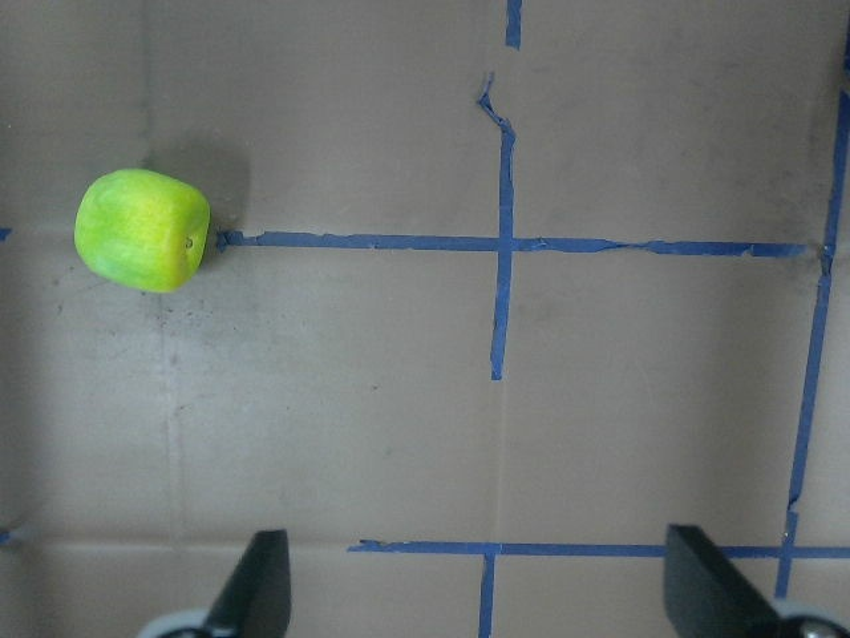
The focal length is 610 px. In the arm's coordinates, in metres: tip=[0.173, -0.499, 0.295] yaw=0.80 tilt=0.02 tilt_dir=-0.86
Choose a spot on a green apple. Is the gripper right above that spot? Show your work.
Green apple: pixel (142, 222)
Spot straight below the gripper: (446, 350)
Gap right in the picture: about -0.185 m
Gap up in the picture: about 0.094 m
Picture right, in the arm's axes = (cos(yaw), sin(yaw)) = (cos(0.80), sin(0.80)) = (0.697, 0.717)
Picture up, in the arm's axes = (-sin(yaw), cos(yaw)) = (-0.717, 0.697)
Move = gap right * picture right + gap up * picture up = -0.185 * (0.697, 0.717) + 0.094 * (-0.717, 0.697) = (-0.196, -0.067) m
New position = tip + move = (0.173, -0.499) + (-0.196, -0.067) = (-0.023, -0.566) m
Distance to move = sqrt((-0.196)^2 + (-0.067)^2) = 0.207 m
Lined up (within 0.02 m)? 0.207 >= 0.02, so no
